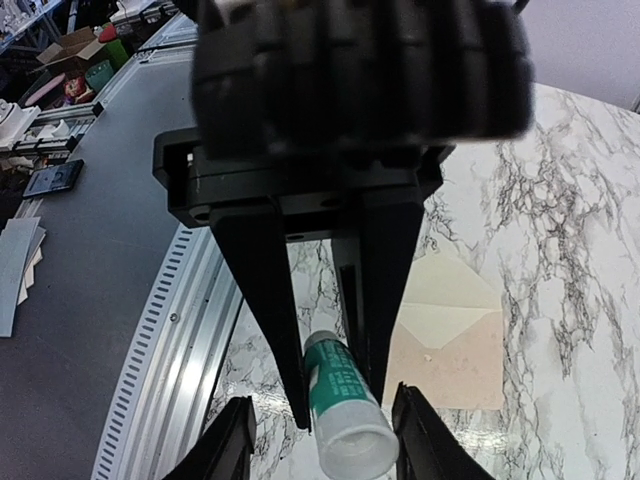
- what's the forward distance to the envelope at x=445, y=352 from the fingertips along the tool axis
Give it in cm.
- 18.3cm
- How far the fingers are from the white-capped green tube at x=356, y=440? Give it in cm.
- 2.5cm
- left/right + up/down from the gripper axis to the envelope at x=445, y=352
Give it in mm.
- 140mm to the right, 165mm down
